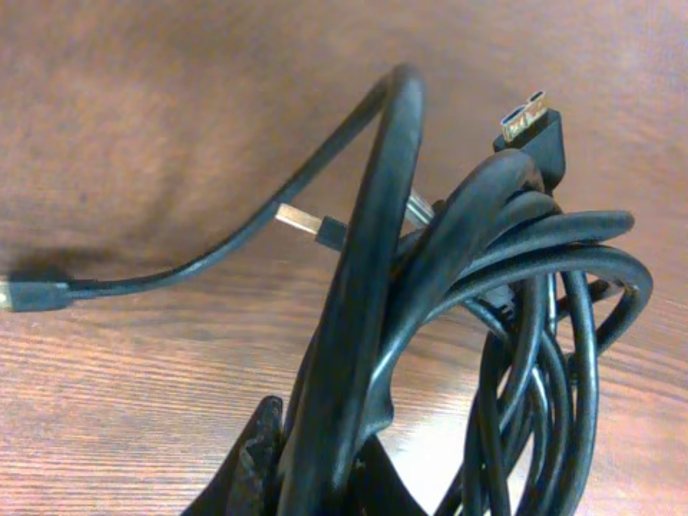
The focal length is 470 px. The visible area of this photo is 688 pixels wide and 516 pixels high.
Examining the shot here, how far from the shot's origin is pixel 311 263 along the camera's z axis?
0.224 meters

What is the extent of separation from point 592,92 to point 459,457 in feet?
0.799

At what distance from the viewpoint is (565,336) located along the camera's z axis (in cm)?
29.7

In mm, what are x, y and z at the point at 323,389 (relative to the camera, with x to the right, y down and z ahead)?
(-3, 18, 65)

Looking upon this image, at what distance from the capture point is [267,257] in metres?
0.214

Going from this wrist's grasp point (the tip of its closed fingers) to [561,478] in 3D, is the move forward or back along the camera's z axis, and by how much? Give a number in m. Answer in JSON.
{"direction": "forward", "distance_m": 0.044}

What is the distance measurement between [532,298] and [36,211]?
0.585 ft

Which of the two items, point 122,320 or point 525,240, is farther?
point 122,320

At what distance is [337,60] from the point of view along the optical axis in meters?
0.229

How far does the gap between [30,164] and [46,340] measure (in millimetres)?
69

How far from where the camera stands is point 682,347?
35.2cm

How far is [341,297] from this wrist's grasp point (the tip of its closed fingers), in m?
0.038

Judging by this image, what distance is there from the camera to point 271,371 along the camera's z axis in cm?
21.6

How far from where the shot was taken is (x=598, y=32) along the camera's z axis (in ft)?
1.014

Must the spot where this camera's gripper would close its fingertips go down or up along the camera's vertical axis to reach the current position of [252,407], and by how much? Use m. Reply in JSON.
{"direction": "down", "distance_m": 0.035}

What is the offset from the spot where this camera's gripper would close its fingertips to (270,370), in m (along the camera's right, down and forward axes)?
(-0.029, 0.019, 0.121)

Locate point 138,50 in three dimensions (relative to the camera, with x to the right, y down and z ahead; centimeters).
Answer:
(-8.6, -8.7, 18.9)

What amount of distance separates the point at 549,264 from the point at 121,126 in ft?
0.555

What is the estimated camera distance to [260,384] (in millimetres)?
214

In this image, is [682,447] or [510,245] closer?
[510,245]

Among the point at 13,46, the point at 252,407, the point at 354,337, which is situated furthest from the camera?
the point at 252,407

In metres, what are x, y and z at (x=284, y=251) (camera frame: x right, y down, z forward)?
(-0.028, -0.003, 0.218)

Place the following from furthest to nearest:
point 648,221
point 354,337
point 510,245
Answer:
point 648,221
point 510,245
point 354,337

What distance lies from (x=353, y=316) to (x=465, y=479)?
98mm

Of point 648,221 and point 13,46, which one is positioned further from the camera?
point 648,221

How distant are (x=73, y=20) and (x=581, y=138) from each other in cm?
28.8

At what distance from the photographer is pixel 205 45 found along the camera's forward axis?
7.92 inches
